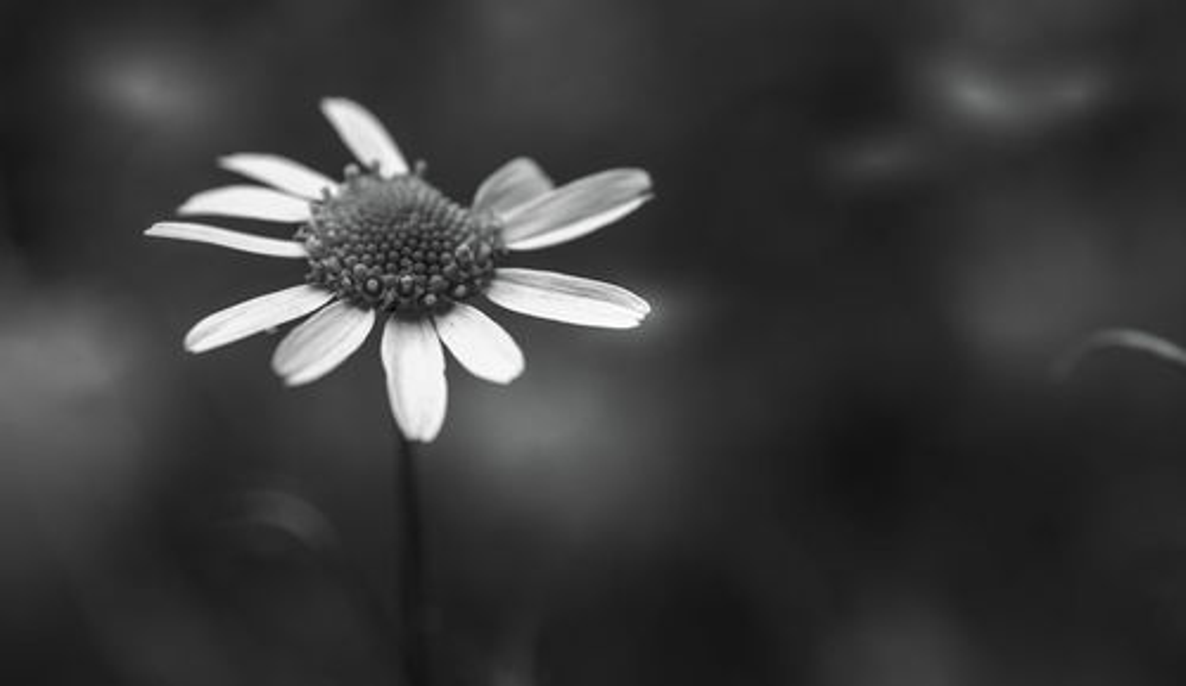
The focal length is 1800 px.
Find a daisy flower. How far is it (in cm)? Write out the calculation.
Pixel: (409, 264)
Endpoints: (148, 231), (646, 307)
Size in pixels = sqrt((646 - 148)^2 + (307 - 231)^2) = 504 px
Real size: about 2.6 cm
Depth = focal length * real size / size in pixels = 1800 * 2.6 / 504 = 9.3 cm
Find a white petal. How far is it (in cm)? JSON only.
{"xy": [568, 297], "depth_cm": 8.8}
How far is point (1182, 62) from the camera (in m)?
0.114
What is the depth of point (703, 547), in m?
0.110
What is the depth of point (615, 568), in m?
0.110
